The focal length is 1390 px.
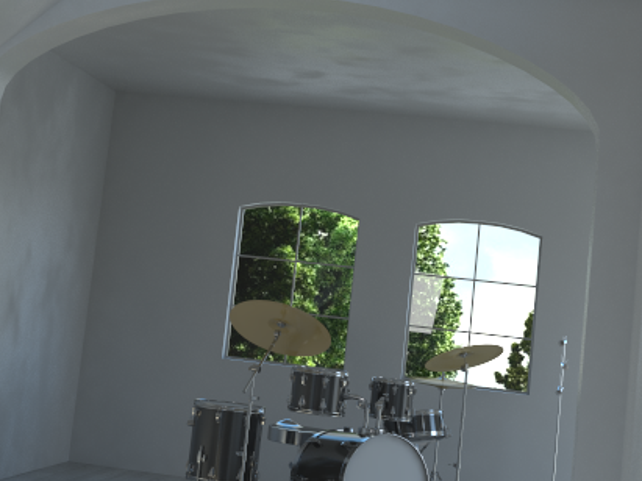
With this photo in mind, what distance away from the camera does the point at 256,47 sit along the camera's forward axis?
338 inches

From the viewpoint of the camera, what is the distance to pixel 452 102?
989cm

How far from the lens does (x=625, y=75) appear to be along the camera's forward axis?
5428mm

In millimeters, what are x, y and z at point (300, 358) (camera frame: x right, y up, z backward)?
(-161, -905, -10836)

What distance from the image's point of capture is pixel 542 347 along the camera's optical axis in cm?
1048

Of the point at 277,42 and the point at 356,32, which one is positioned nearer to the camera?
the point at 356,32

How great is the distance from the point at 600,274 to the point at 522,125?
5.35 metres

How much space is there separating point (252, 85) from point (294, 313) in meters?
2.53

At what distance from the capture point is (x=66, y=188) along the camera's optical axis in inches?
400

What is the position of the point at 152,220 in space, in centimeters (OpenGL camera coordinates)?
(-134, 16, -1096)

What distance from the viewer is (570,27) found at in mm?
5469

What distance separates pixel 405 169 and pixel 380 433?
9.61 feet

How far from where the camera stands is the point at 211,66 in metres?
9.44

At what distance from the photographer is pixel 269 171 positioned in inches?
428

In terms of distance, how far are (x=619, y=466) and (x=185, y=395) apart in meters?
5.92

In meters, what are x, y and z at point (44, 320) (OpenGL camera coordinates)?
(-1.99, -0.58, -10.00)

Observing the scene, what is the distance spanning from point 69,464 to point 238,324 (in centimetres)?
301

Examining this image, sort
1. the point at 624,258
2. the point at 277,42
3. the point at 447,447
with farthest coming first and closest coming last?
the point at 447,447, the point at 277,42, the point at 624,258

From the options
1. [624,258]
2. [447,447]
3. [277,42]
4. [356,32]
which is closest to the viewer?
[624,258]

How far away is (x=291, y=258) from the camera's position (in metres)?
10.9

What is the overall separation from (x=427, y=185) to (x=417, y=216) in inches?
9.9

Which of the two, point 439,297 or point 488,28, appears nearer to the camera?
point 488,28

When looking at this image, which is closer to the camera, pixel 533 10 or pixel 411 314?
pixel 533 10
